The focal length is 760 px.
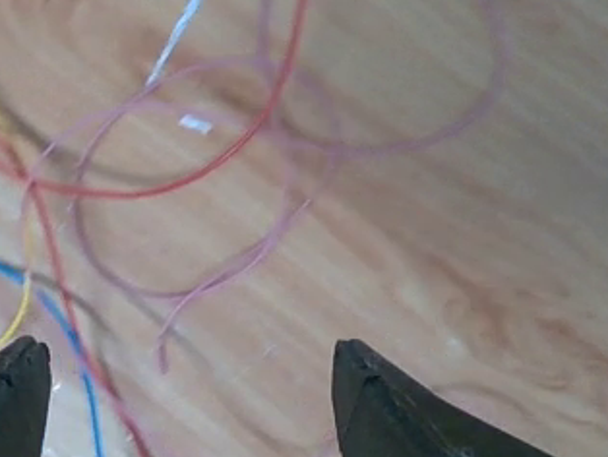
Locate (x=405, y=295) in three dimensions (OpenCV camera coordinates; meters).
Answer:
(0.032, 0.021, 0.247)

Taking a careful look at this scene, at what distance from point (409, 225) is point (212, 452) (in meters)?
0.098

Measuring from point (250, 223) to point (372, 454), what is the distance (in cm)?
13.0

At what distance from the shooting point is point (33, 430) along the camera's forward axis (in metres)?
0.127

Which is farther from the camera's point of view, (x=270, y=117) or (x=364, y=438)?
(x=270, y=117)

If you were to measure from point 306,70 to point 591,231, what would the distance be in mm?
102

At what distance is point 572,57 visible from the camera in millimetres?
243

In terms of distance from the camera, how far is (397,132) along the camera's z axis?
0.794ft

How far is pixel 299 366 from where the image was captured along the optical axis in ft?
0.809

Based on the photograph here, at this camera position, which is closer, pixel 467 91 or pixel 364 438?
pixel 364 438

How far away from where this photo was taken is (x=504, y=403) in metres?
0.252

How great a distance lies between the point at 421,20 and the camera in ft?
0.786

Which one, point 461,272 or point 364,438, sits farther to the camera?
point 461,272

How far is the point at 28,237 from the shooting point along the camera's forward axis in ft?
0.778

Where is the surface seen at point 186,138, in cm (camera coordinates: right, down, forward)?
(-3.7, -2.9, 23.8)

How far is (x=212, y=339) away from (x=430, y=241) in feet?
0.251

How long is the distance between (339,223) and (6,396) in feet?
0.479

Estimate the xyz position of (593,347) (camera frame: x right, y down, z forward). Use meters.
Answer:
(0.091, 0.038, 0.252)

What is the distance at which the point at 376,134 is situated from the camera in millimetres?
242

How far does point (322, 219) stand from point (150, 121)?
2.48 inches

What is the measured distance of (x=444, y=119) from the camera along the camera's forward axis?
24.3 cm
